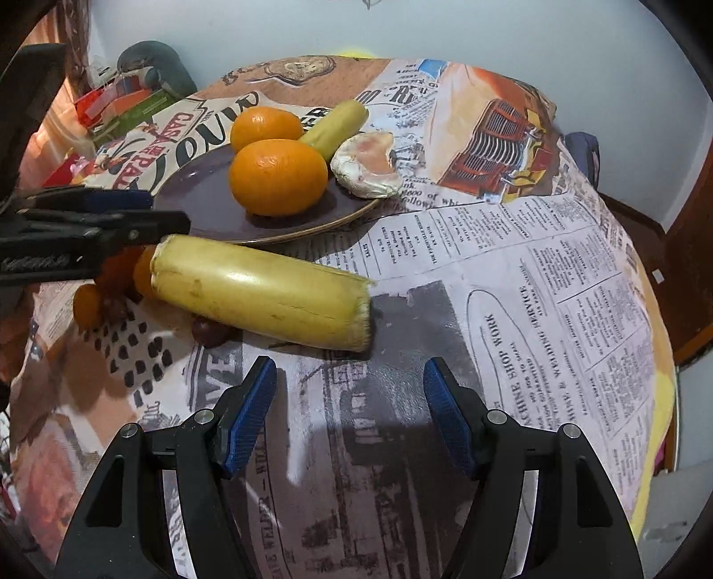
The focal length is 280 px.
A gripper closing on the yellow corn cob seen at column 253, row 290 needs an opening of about 3.5 centimetres.
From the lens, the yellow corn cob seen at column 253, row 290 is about 10.8 centimetres away.
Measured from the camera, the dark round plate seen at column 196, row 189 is 20.1 centimetres away.
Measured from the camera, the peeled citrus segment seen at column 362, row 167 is 17.3 centimetres away.
